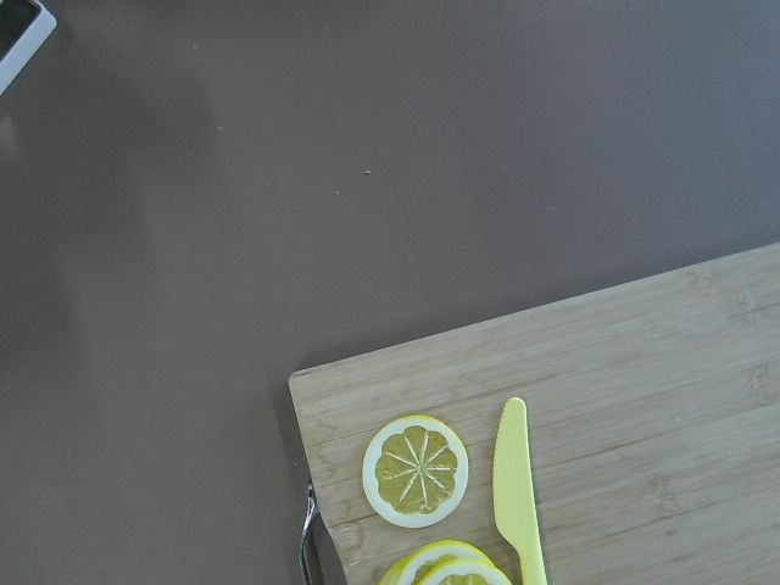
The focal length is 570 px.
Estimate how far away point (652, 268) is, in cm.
34.3
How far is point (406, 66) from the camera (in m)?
0.347
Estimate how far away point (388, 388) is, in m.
0.313
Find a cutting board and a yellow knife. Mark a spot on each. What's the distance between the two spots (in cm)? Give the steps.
Cutting board: at (646, 378), depth: about 32.1 cm
Yellow knife: at (513, 502), depth: about 30.8 cm
Gap in the image plane: about 10.2 cm
Depth gap = 32.1 - 30.8 = 1.3 cm
Distance = sqrt(gap in the image plane^2 + depth gap^2) = sqrt(10.2^2 + 1.3^2) = 10.3 cm
